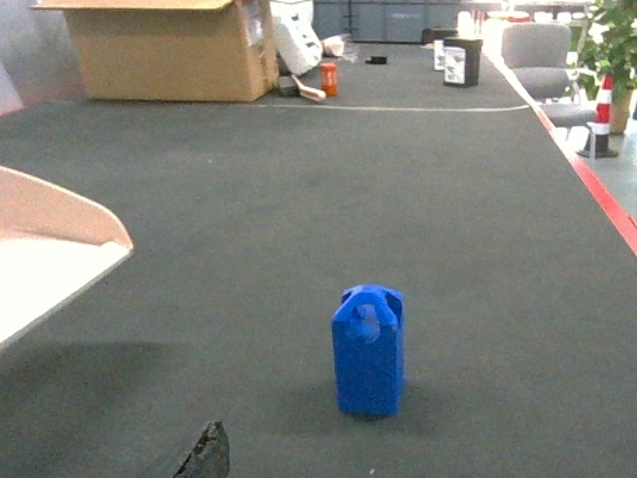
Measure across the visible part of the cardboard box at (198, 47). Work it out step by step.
Real size: about 51.2 cm
Edge pixels: (74, 46), (274, 49)
Size in pixels = sqrt((274 - 74)^2 + (49 - 46)^2) = 200 px
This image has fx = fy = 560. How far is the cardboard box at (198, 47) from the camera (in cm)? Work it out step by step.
Depth = focal length * real size / size in pixels = 560 * 51.2 / 200 = 143.4 cm
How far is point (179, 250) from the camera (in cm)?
68.3
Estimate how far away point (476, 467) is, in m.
0.378
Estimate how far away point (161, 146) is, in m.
1.094
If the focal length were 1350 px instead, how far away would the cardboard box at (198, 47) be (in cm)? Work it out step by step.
Depth = focal length * real size / size in pixels = 1350 * 51.2 / 200 = 345.6 cm
